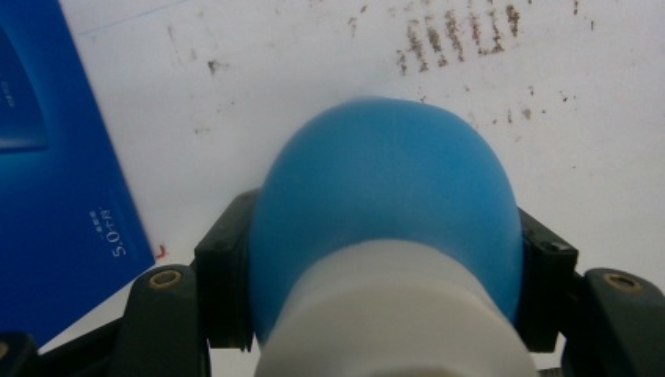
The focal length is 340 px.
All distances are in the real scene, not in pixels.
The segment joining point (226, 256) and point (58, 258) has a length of 6 inches.
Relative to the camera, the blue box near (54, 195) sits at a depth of 7 inches.
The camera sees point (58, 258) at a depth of 7 inches.
